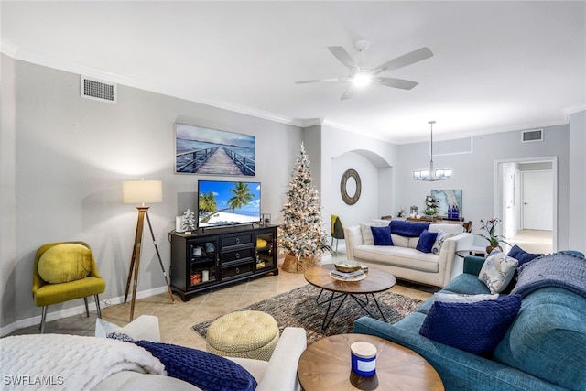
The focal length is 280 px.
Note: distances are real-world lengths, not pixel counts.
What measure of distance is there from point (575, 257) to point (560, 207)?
15.0 feet

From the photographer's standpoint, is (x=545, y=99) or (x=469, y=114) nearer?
(x=545, y=99)

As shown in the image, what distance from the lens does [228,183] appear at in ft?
14.3

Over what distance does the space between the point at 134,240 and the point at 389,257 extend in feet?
11.8

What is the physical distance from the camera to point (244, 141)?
4.77 m

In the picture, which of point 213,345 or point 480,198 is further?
point 480,198

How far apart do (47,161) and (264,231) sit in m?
2.80

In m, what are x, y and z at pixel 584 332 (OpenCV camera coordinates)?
(1.16, 0.54, 1.12)

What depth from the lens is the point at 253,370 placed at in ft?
4.77

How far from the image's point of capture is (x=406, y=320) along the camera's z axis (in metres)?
2.04

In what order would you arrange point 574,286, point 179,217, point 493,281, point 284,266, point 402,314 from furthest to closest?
point 284,266 > point 179,217 > point 402,314 > point 493,281 > point 574,286

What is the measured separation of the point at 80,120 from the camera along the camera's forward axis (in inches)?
127

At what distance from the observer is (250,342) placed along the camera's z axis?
189 centimetres

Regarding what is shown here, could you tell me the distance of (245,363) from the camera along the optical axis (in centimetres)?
152

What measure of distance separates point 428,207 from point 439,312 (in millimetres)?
6373

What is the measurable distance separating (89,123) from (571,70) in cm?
569

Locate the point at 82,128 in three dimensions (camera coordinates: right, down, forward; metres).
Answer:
(-2.42, -0.77, 3.24)

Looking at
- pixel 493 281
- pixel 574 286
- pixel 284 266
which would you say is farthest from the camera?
pixel 284 266

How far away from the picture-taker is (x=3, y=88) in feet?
8.87

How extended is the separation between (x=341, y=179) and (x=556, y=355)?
588 centimetres

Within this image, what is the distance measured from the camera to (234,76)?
11.5 feet

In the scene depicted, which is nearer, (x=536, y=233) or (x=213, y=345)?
(x=213, y=345)

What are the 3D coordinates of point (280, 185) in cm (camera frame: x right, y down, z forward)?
(-24, -19, 539)
